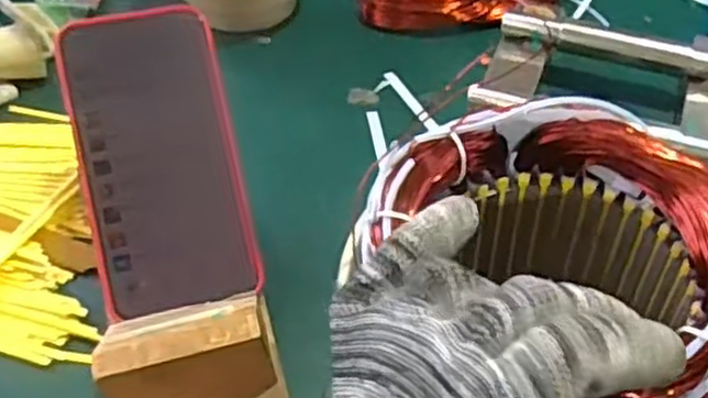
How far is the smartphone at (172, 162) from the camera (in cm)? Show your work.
Opposite edges: (126, 12), (189, 306)
Actual size across the view ≈ 16.4 cm
Size in the image = √((189 - 126)² + (306 - 12)²) = 301 px
Focal length ≈ 780 px
Depth = focal length × actual size / size in the image = 780 × 16.4 / 301 = 42.5 cm
